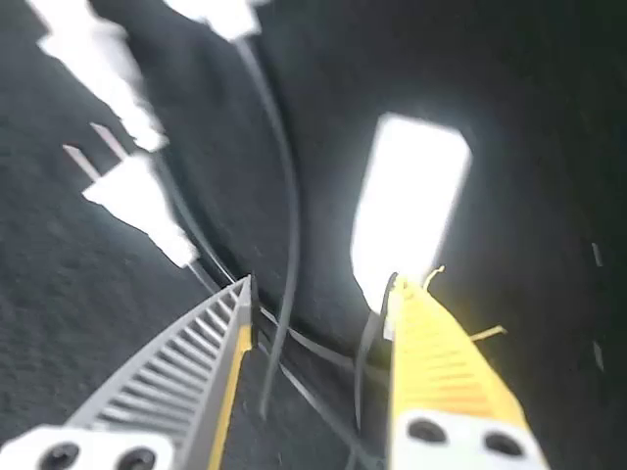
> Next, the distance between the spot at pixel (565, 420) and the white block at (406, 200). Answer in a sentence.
Measured in 3D, the distance from the spot at pixel (565, 420) to the white block at (406, 200) is 10.2 centimeters.
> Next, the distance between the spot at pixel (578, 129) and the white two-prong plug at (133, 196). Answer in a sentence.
Measured in 3D, the distance from the spot at pixel (578, 129) to the white two-prong plug at (133, 196) is 14.3 centimeters.
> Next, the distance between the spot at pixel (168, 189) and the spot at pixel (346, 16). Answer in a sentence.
Measured in 3D, the distance from the spot at pixel (168, 189) to the spot at pixel (346, 16) is 8.0 centimeters.
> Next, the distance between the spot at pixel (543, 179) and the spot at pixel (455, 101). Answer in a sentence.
Measured in 3D, the distance from the spot at pixel (543, 179) to the spot at pixel (455, 101) is 3.8 centimeters.
